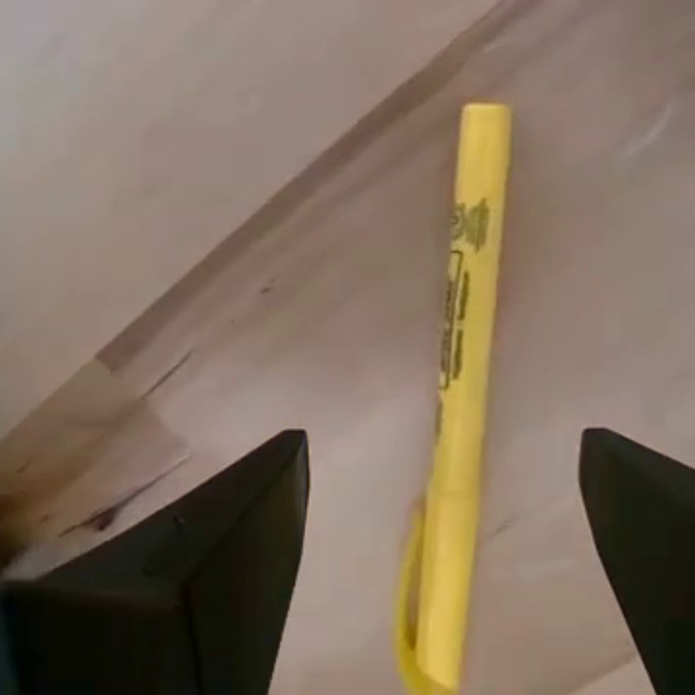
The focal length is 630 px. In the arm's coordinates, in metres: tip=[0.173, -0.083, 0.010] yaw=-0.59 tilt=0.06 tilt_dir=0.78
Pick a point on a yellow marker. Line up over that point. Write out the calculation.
Yellow marker: pixel (446, 529)
Where the gripper would land: (441, 414)
Offset right in the image ≈ 0.003 m
Offset up in the image ≈ -0.027 m
Image right, in the arm's axes = (cos(yaw), sin(yaw)) = (cos(-0.59), sin(-0.59)) = (0.831, -0.556)
Image up, in the arm's axes = (-sin(yaw), cos(yaw)) = (0.556, 0.831)
Move = offset right * image right + offset up * image up = 0.003 * (0.831, -0.556) + (-0.027) * (0.556, 0.831) = (-0.013, -0.024) m
Target = tip + move = (0.173, -0.083) + (-0.013, -0.024) = (0.160, -0.107) m
Distance to move = sqrt((-0.013)^2 + (-0.024)^2) = 0.027 m
Lined up before the move (within 0.02 m)? 0.027 >= 0.02, so no
